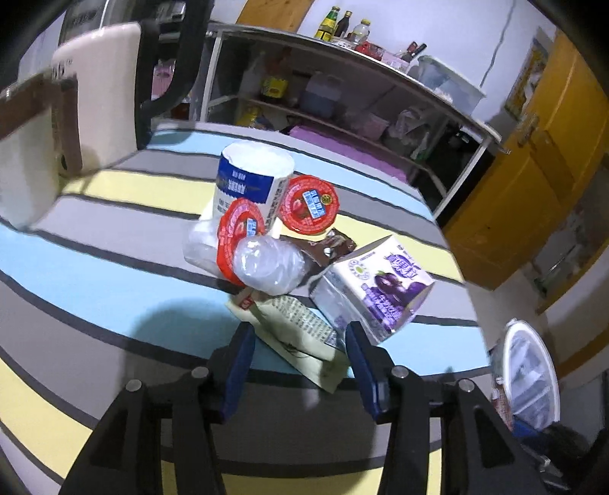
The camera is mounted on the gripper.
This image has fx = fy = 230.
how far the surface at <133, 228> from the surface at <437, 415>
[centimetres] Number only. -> 21
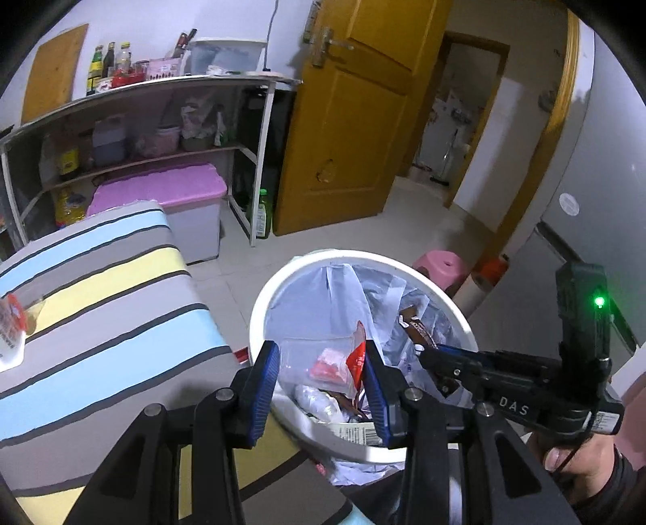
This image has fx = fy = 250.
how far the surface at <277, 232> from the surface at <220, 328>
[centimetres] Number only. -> 57
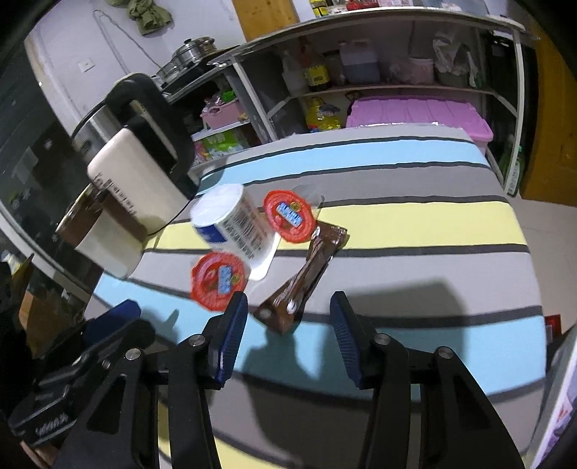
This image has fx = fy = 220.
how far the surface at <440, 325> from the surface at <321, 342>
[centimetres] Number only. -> 8
